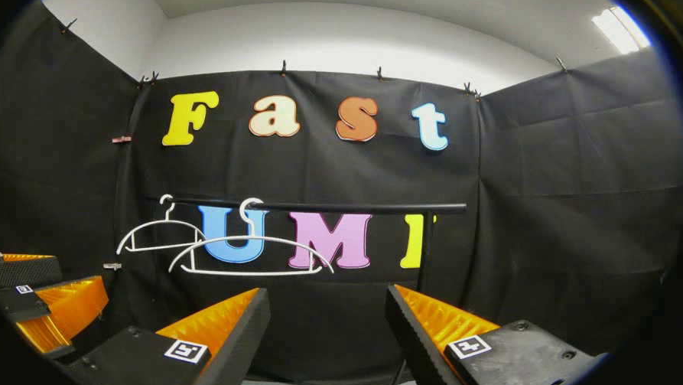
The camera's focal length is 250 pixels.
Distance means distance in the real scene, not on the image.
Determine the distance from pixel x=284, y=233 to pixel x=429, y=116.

Roughly 95.0 cm in a straight line.

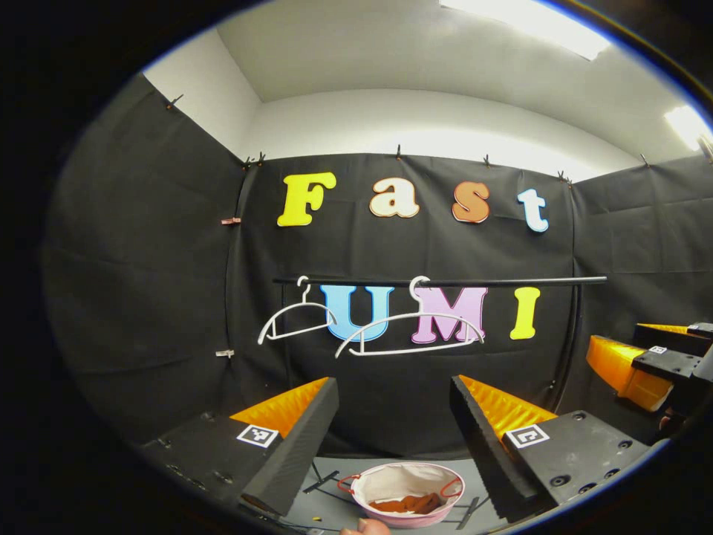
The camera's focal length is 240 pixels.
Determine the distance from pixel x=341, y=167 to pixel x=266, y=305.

Roughly 86.7 cm in a straight line.

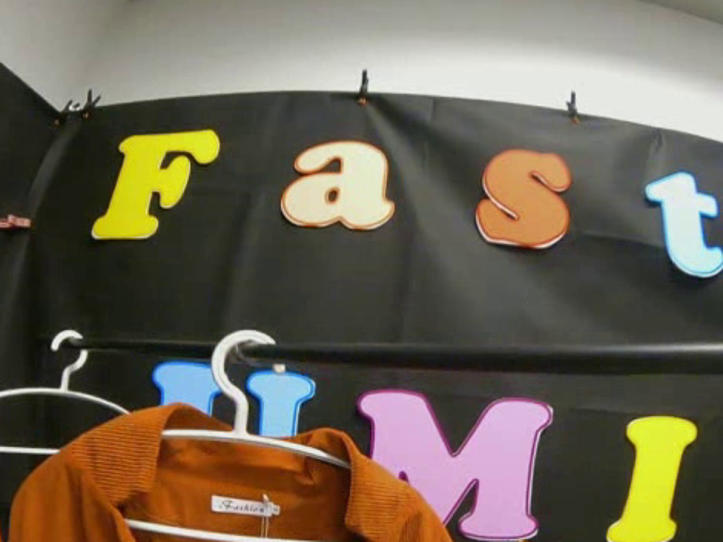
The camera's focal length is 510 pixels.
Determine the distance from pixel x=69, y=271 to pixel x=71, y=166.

Roughly 34.6 cm in a straight line.

